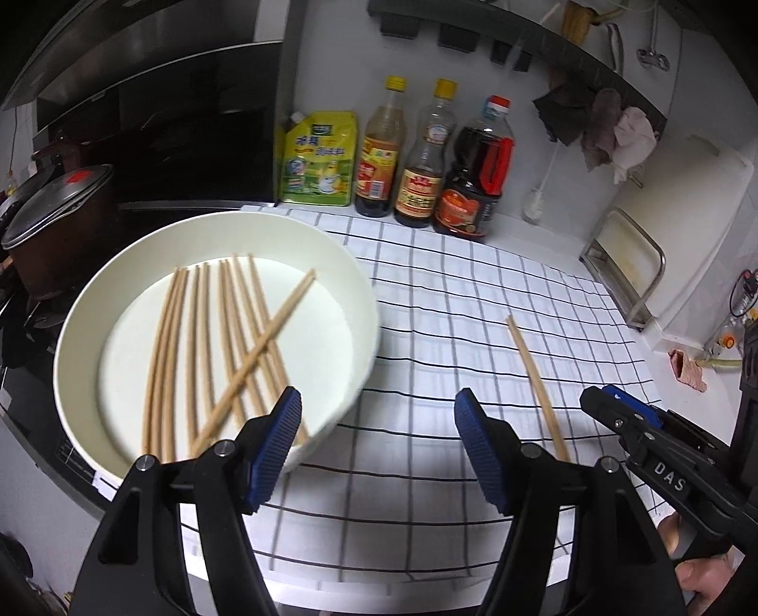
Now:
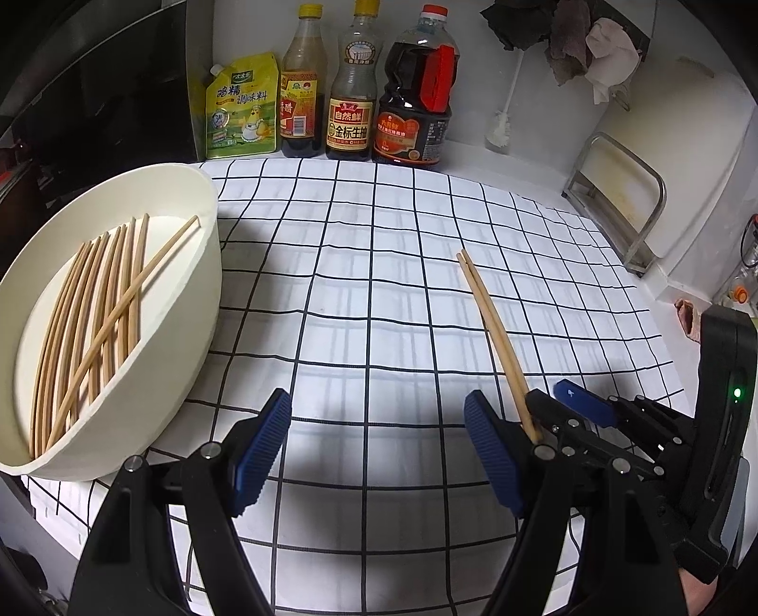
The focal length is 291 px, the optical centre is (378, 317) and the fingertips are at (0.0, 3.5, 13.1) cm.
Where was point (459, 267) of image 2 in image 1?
[508, 329]
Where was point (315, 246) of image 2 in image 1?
[407, 306]
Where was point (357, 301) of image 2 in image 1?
[447, 353]
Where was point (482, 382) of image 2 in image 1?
[528, 412]
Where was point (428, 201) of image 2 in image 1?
[483, 272]
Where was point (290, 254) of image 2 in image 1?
[390, 311]
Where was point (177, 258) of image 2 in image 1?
[302, 307]
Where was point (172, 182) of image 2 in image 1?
[286, 232]
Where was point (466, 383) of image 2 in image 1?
[518, 412]
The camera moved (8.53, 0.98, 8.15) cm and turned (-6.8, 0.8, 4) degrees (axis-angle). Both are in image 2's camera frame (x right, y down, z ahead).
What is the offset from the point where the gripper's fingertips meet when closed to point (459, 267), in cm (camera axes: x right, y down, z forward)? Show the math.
Same point in image 1: (508, 329)
Lens distortion: too large to triangulate
Depth by eye: about 26.6 cm
Right of the camera: about 7.7 cm
Down from the camera: about -4.8 cm
From the fingertips = (right, down, depth) - fingertips = (7.7, -4.8, 26.6) - (0.0, 3.5, 13.1) = (7.7, -8.3, 13.5) cm
Would closing now pinch that exact spot? no
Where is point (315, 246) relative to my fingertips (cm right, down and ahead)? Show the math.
Same point in image 1: (407, 306)
Lens distortion: small
With the camera's turn undone = (407, 306) rotated by (6.8, -0.8, -4) degrees = (401, 269)
Parallax in x = 401 - 315 = 86 px
Pixels from centre = 401 - 378 = 23 px
Depth = (focal length * move right - pixels from centre * move ahead) / parallax = (291 * 8.53 - 23 * 8.15) / 86 = (2482.23 - 187.45) / 86 = 2294.78 / 86 = 26.7 cm
Right of the camera: about -6.0 cm
Down from the camera: about -6.8 cm
From the fingertips = (right, down, depth) - fingertips = (-6.0, -6.8, 26.7) - (0.0, 3.5, 13.1) = (-6.0, -10.3, 13.6) cm
Would closing now pinch that exact spot? no
